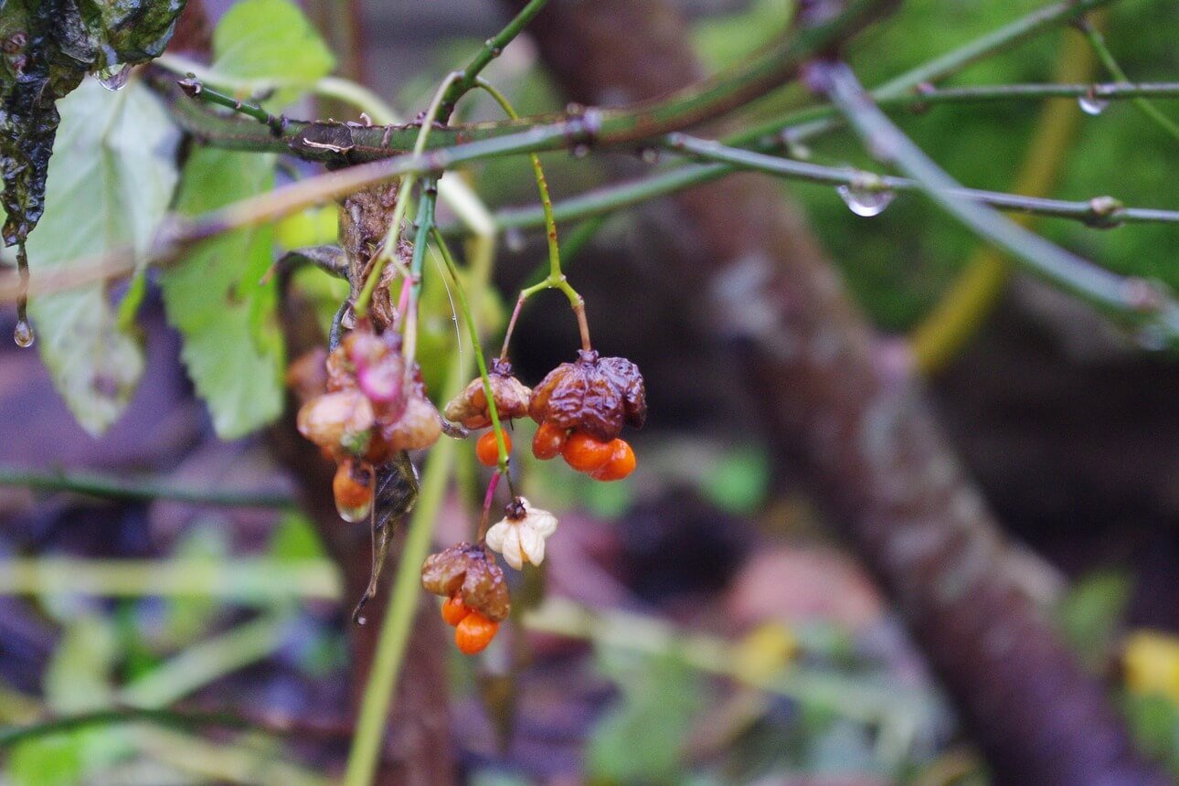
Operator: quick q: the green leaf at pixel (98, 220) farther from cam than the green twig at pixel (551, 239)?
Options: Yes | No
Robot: Yes
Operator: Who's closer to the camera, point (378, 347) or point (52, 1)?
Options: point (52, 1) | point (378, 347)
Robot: point (378, 347)
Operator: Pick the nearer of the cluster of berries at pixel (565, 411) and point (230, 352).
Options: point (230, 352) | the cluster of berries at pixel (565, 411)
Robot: the cluster of berries at pixel (565, 411)
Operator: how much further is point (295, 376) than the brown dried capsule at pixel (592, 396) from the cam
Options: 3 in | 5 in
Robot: 3 in
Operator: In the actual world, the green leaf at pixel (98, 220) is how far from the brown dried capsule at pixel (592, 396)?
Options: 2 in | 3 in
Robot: 3 in
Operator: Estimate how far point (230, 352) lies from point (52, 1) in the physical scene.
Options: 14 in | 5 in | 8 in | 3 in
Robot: 3 in
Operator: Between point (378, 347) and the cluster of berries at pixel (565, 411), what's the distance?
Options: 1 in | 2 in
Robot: 1 in
